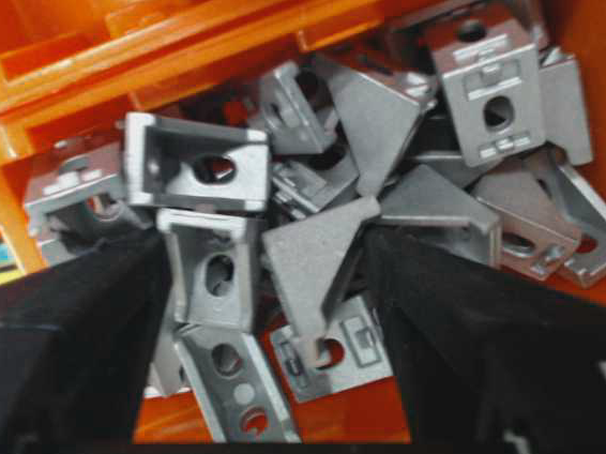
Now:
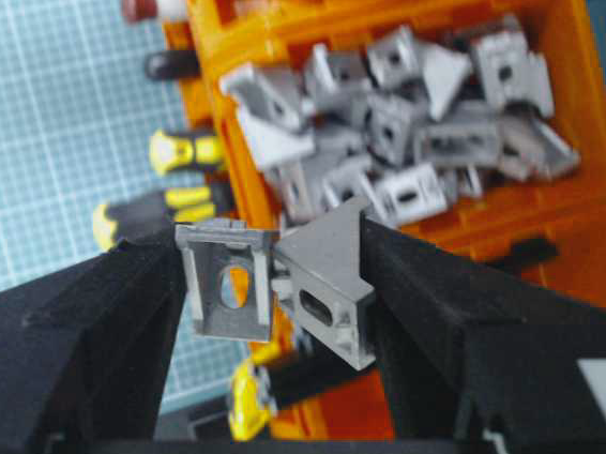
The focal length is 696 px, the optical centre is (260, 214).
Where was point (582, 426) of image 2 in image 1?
on the gripper
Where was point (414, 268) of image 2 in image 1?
on the gripper
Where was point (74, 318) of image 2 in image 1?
on the gripper
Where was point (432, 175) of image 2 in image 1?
[360, 315]
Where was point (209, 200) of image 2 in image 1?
hidden
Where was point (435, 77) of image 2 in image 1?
[361, 131]
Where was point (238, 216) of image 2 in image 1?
hidden
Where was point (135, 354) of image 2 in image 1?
on the gripper
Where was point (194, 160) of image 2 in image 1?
hidden
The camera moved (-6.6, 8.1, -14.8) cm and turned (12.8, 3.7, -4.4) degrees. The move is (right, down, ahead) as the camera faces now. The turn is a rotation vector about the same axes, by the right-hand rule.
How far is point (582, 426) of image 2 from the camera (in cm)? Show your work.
Same point in image 1: it moves with the camera, so can't triangulate
Depth by eye ≈ 7.6 cm
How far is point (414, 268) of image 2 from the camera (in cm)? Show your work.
Same point in image 1: it moves with the camera, so can't triangulate
Depth by eye ≈ 11.1 cm
